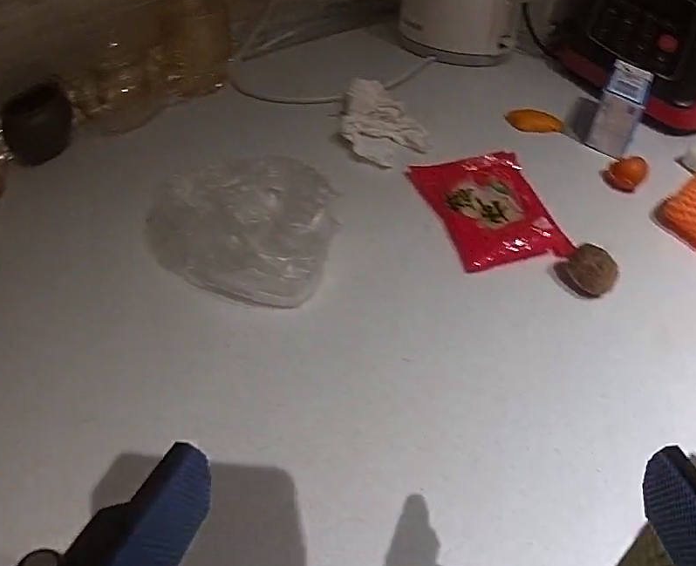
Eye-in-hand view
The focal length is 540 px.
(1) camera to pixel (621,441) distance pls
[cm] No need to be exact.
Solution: I'd estimate 26 cm.
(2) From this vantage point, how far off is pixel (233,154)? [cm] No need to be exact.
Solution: That's 44 cm.
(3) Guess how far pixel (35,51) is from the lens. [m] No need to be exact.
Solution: It's 0.41 m away.
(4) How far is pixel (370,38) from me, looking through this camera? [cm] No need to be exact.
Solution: Estimated at 62 cm.
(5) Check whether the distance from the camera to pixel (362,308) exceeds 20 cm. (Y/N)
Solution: Y.
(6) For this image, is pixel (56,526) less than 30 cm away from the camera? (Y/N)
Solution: Y.
